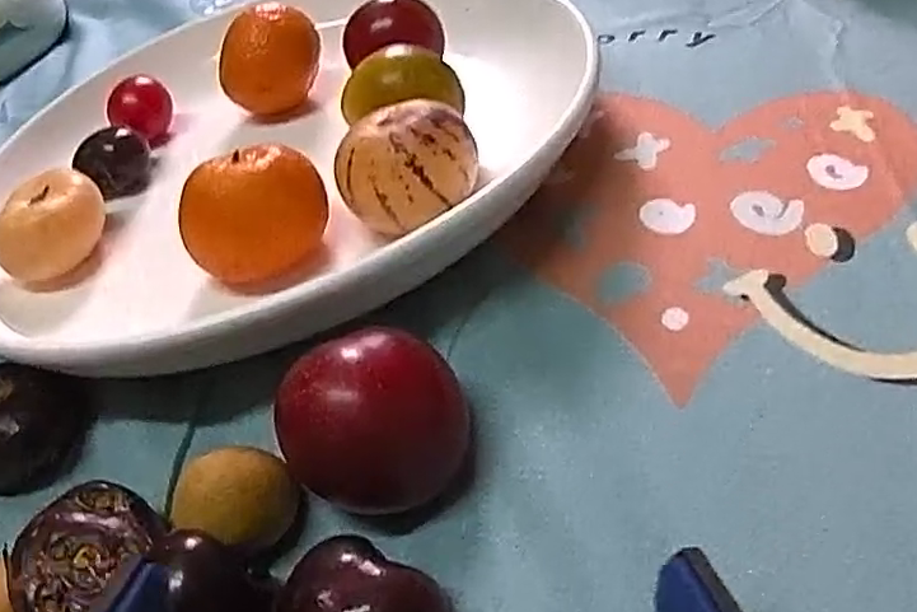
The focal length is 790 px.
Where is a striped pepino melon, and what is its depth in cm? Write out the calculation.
Location: (408, 158)
Edge pixels: (343, 198), (469, 131)
Span in the image = sqrt((469 - 343)^2 + (198 - 131)^2) = 143 px
Actual span: about 4.0 cm
Distance from the camera = focal length * actual span / span in the image = 790 * 4.0 / 143 = 22.1 cm
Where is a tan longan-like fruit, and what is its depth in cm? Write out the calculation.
Location: (233, 501)
Edge pixels: (184, 471), (299, 524)
Span in the image = sqrt((299 - 184)^2 + (524 - 471)^2) = 127 px
Actual span: about 2.8 cm
Distance from the camera = focal length * actual span / span in the image = 790 * 2.8 / 127 = 17.4 cm
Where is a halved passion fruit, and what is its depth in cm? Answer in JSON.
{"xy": [78, 555], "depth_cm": 15.8}
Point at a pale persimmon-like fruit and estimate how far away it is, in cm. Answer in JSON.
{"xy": [48, 228], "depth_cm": 25.1}
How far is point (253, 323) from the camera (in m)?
0.179
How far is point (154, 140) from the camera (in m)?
0.329
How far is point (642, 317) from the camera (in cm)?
19.3
